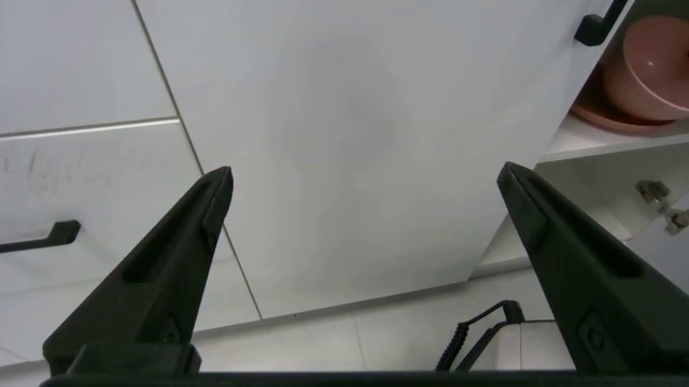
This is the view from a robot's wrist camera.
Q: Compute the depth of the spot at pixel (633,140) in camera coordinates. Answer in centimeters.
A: 49.0
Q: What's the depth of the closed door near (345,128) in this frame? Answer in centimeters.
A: 32.9
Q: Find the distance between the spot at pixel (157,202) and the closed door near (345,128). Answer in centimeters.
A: 20.1
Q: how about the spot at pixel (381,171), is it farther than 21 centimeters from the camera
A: Yes.
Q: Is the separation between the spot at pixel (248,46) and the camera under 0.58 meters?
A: Yes.
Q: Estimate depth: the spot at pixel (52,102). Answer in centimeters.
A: 26.1
